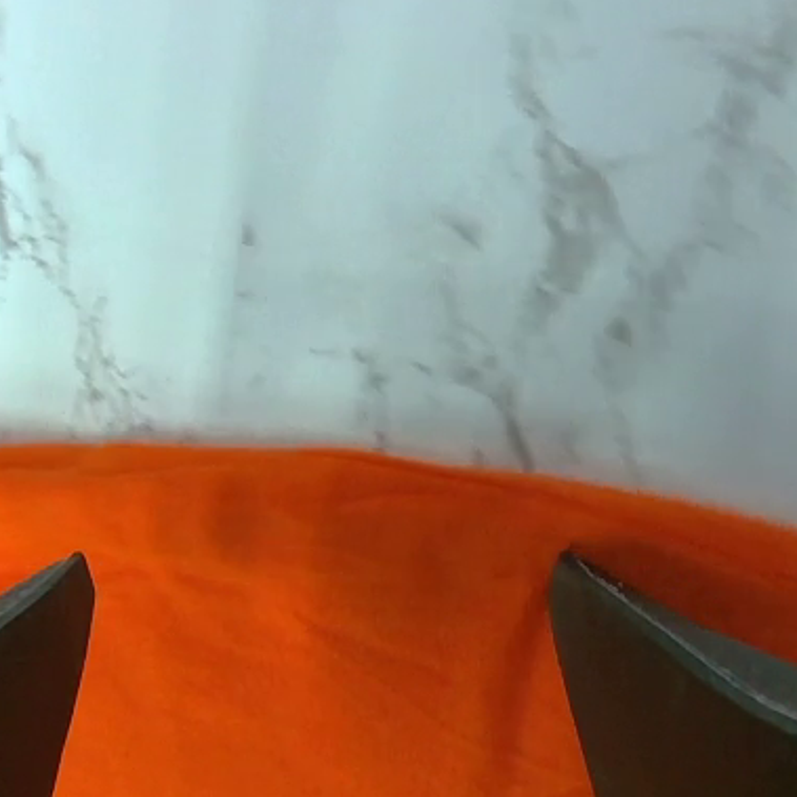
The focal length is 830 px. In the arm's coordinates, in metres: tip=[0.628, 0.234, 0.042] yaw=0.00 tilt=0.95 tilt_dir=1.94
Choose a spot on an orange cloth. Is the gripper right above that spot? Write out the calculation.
Orange cloth: pixel (322, 768)
Going straight down, the gripper lands at: (364, 568)
Gap right in the image ≈ -0.013 m
Gap up in the image ≈ -0.044 m
Image right, in the arm's axes = (cos(yaw), sin(yaw)) = (cos(0.00), sin(0.00)) = (1.000, 0.000)
Image up, in the arm's axes = (-sin(yaw), cos(yaw)) = (0.000, 1.000)
Move = gap right · image right + gap up · image up = -0.013 · (1.000, 0.000) + (-0.044) · (0.000, 1.000) = (-0.013, -0.044) m
Goal = tip + move = (0.628, 0.234) + (-0.013, -0.044) = (0.615, 0.190) m
Distance to move = √((-0.013)² + (-0.044)²) = 0.046 m
Lined up (within 0.02 m)? 0.046 ≥ 0.02, so no
